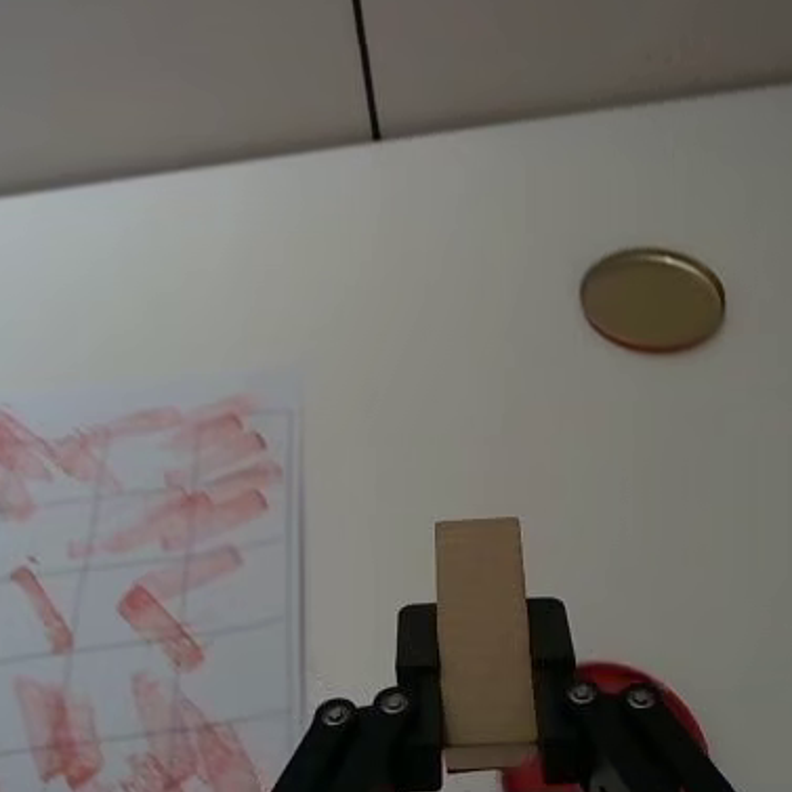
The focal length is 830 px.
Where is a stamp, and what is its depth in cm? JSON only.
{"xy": [482, 635], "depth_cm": 16.2}
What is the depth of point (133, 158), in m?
0.470
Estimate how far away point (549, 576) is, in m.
0.298
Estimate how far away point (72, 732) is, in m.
0.271
